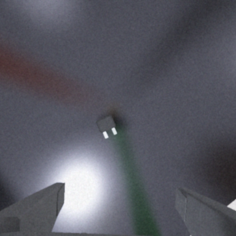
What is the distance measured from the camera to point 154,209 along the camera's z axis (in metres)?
0.432

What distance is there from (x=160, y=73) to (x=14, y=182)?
43.6 cm

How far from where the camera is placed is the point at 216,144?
42.8cm

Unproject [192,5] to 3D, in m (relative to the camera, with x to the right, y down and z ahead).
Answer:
(0.172, -0.259, 0.412)

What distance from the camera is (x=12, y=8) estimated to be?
1.315 feet

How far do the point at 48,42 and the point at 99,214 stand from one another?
0.429 meters

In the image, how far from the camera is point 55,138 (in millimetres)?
417

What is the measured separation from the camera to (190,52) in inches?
16.40

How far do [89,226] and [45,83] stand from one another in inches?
14.25

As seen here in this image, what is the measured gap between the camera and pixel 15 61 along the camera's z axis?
0.407m

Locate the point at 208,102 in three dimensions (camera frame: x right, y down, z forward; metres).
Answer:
(0.213, -0.036, 0.423)

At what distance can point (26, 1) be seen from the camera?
0.401 m

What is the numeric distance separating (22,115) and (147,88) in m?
0.303

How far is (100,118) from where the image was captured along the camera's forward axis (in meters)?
0.418

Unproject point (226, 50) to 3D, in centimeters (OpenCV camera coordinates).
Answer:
(25.4, -15.8, 41.9)

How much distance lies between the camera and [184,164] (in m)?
0.429
